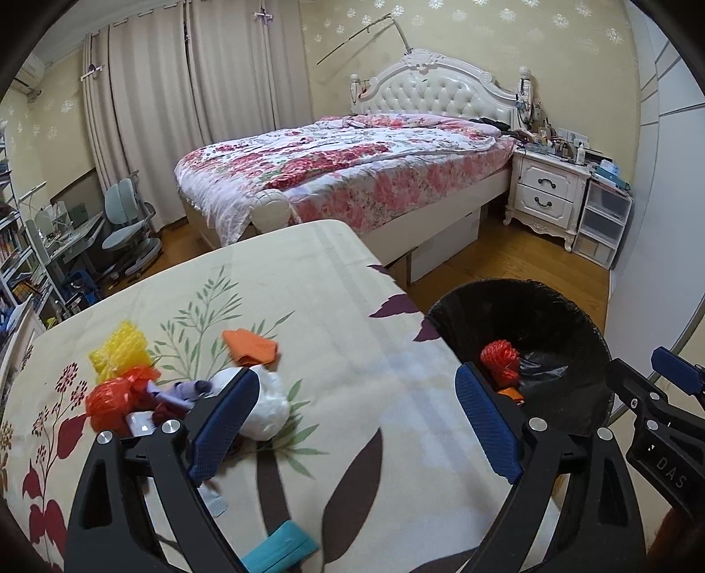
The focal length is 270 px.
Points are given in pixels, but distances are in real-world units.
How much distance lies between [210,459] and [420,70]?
270.0 cm

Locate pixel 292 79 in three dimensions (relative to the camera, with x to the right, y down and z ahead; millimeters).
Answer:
(-715, -2511, 2321)

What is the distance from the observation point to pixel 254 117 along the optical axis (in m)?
2.320

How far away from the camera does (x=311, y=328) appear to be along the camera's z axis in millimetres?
232

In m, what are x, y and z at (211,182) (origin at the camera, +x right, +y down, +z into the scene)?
(-0.525, -0.417, 0.832)

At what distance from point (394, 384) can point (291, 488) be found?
3.98 inches

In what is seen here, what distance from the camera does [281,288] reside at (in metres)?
0.280

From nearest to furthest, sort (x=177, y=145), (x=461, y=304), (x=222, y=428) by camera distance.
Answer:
(x=222, y=428)
(x=461, y=304)
(x=177, y=145)

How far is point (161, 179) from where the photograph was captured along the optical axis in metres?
1.991

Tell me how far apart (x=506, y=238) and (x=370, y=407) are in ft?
5.651

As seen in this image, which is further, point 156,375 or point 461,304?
point 461,304

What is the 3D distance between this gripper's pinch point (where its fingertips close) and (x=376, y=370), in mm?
69

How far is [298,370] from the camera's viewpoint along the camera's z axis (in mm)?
198

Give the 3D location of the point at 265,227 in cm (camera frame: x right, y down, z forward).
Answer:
(-19.6, -15.1, 56.0)

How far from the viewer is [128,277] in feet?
5.534

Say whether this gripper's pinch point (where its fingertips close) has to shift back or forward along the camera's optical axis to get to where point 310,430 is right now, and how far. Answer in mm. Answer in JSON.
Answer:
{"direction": "forward", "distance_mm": 29}

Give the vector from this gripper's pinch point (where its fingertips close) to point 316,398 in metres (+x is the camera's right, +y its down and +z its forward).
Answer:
(-0.026, 0.037, 0.049)

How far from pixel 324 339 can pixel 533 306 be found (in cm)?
32.5

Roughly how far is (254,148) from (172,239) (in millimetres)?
1466

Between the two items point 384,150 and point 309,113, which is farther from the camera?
point 309,113

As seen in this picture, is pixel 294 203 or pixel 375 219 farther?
pixel 375 219

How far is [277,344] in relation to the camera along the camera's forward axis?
0.210 meters

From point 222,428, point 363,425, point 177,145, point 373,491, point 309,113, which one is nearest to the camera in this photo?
point 222,428

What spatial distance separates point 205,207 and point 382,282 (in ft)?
2.370

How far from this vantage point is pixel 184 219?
2362mm

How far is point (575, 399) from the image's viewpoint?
9.59 inches

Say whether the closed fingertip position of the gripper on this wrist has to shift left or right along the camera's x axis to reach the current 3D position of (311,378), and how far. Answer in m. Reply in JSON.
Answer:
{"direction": "left", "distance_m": 0.031}
